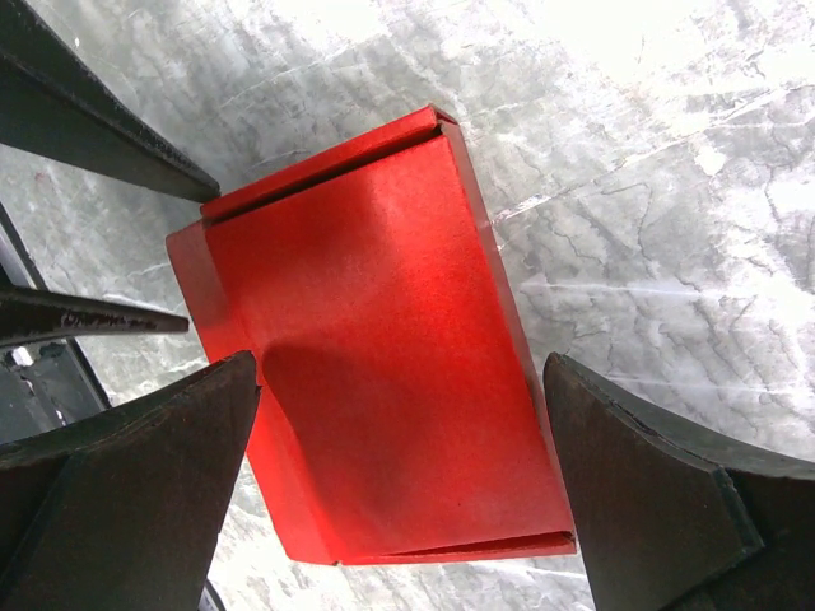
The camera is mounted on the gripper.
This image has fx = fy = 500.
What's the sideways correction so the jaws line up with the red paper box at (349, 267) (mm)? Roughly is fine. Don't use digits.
left by fourteen millimetres
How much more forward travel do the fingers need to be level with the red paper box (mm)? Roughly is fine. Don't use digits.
sixteen millimetres
